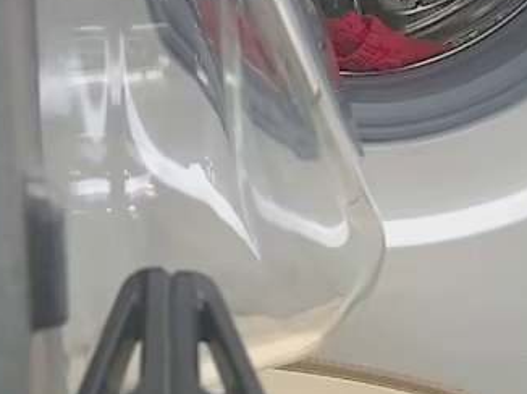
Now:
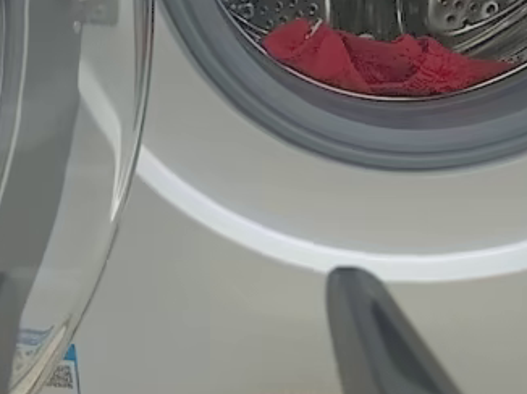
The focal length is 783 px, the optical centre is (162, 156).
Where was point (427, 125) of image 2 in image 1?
[361, 99]
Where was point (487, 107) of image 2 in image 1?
[418, 85]
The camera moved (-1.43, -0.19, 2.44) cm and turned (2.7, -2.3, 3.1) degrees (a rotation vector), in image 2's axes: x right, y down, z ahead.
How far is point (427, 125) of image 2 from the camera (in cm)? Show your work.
Same point in image 1: (361, 99)
Lens distortion: small
Without the rotation = (361, 99) rotated by (-2.7, 2.3, -3.1) degrees = (392, 124)
Disparity in x = 392 − 427 = -35 px
Pixels from centre = 392 − 162 = 230 px
Depth = (focal length × move right − pixels from centre × move ahead) ÷ disparity = (783 × (-1.43) − 230 × 2.44) ÷ (-35) = (-1119.69 − 561.2) ÷ (-35) = -1680.89 ÷ (-35) = 48.0 cm
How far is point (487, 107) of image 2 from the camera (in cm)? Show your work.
Same point in image 1: (418, 85)
Lens distortion: small
Without the rotation = (418, 85) rotated by (-2.7, 2.3, -3.1) degrees = (449, 107)
Disparity in x = 449 − 487 = -38 px
Pixels from centre = 449 − 162 = 287 px
Depth = (focal length × move right − pixels from centre × move ahead) ÷ disparity = (783 × (-1.43) − 287 × 2.44) ÷ (-38) = (-1119.69 − 700.28) ÷ (-38) = -1819.97 ÷ (-38) = 47.9 cm
